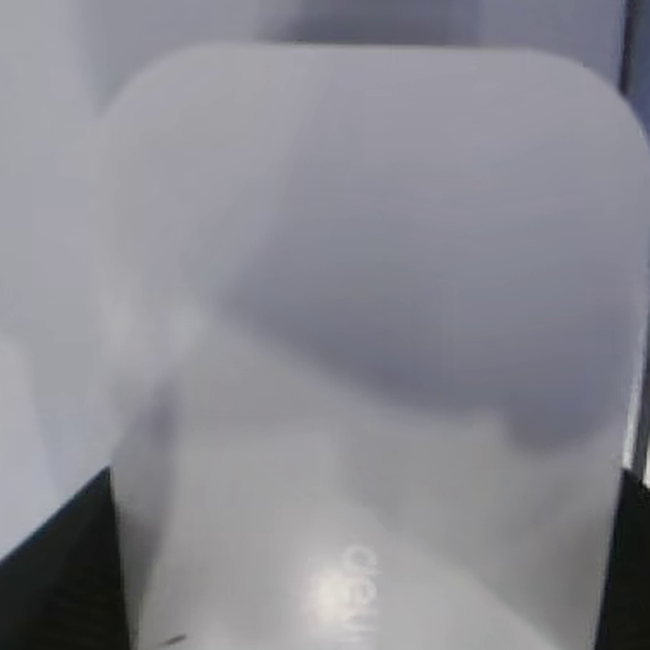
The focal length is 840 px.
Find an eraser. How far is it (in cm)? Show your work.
Location: (372, 404)
Opposite edges: (124, 413), (626, 413)
Size in pixels = 626 − 124 = 502 px
True size ≈ 5.8 cm
Distance = focal length × true size / size in pixels = 840 × 5.8 / 502 = 9.7 cm
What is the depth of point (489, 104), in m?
0.090
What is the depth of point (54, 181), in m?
0.141
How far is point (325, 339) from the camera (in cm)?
9.5
